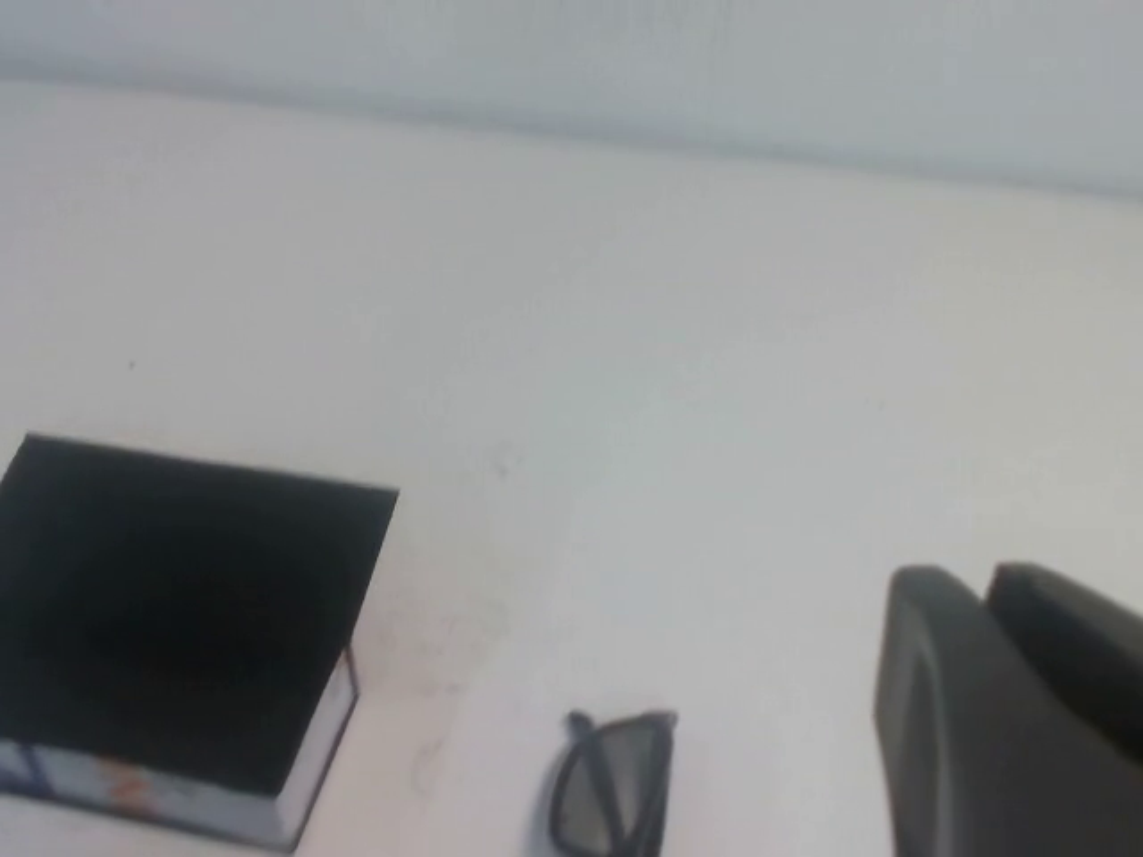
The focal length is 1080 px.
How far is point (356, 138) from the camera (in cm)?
79.5
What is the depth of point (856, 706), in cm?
45.0
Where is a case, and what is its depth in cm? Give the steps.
Location: (179, 606)
Opposite edges: (148, 819), (203, 461)
Size in the image = sqrt((203 - 148)**2 + (819 - 461)**2) = 362 px
Physical size ~ 14.9 cm
Distance = focal length * physical size / size in the image = 1080 * 14.9 / 362 = 44.5 cm
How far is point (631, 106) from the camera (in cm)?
75.0
